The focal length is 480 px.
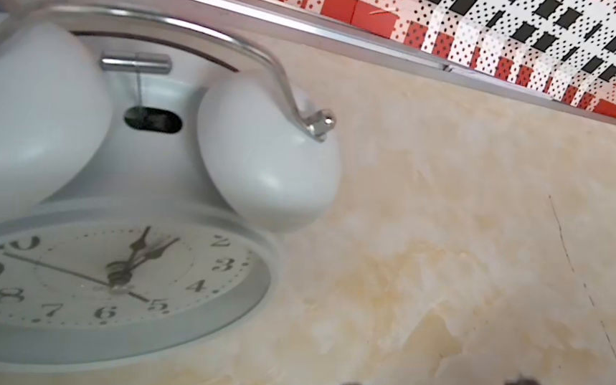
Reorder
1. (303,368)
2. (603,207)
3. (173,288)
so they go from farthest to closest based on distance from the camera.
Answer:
(603,207), (303,368), (173,288)

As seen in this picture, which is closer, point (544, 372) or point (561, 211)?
point (544, 372)

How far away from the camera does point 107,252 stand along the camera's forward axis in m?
0.172

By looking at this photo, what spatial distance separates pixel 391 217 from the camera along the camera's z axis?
317 mm

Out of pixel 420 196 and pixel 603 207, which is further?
pixel 603 207

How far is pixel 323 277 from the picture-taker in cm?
28.1

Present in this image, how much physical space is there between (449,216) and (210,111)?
233mm

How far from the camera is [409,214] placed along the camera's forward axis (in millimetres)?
325

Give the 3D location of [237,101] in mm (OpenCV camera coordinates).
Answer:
(-18, -25, 145)

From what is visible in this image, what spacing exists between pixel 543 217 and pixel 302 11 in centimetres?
25.7

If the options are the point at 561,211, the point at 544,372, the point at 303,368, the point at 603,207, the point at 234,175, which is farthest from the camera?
the point at 603,207

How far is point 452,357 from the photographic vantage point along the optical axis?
0.289m

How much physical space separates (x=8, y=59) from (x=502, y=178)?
33.9 centimetres

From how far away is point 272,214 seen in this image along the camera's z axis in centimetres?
14.8

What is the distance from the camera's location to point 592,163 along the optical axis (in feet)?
1.466

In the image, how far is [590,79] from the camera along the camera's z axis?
0.496m

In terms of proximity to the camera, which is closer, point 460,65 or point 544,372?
point 544,372

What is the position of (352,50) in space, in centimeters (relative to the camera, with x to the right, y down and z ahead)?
(3.7, -10.9, 39.0)

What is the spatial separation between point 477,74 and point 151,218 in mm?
384

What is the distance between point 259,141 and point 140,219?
35 millimetres

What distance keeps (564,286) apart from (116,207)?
13.08 inches

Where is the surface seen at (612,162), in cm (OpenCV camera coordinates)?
(32.7, -2.8, 46.2)

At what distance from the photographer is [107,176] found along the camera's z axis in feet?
0.461
